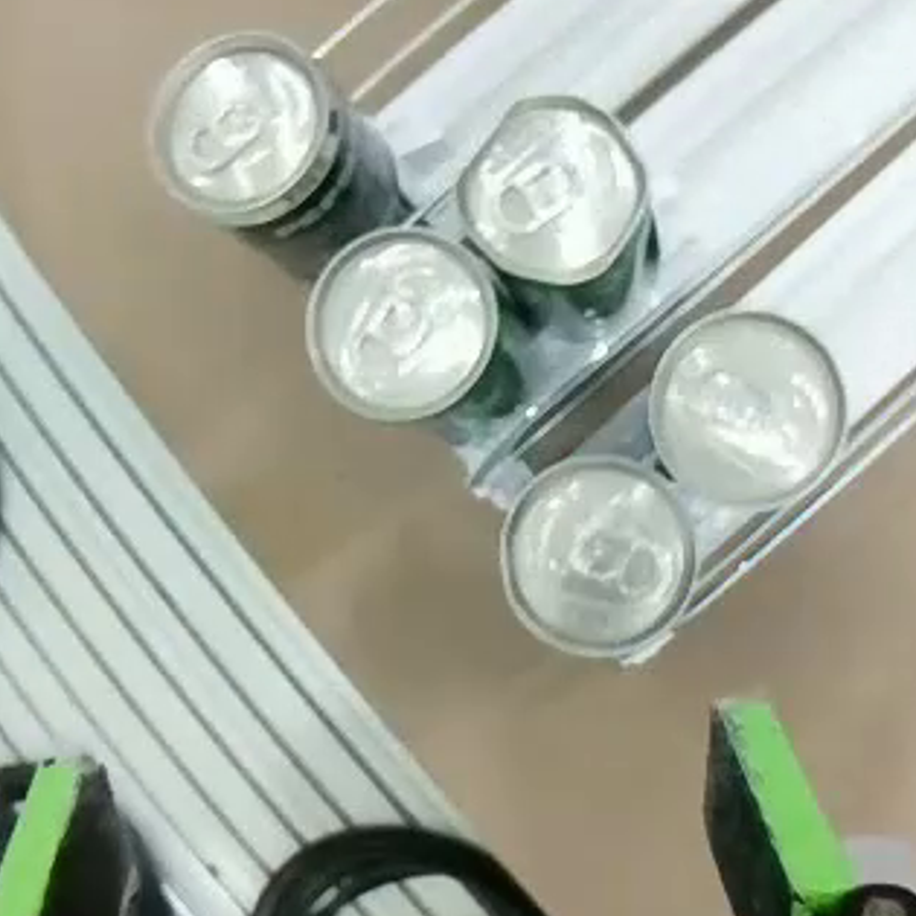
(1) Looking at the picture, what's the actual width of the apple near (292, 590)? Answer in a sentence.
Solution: This image doesn't seem to have an apple in it.
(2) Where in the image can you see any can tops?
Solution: (402, 318)
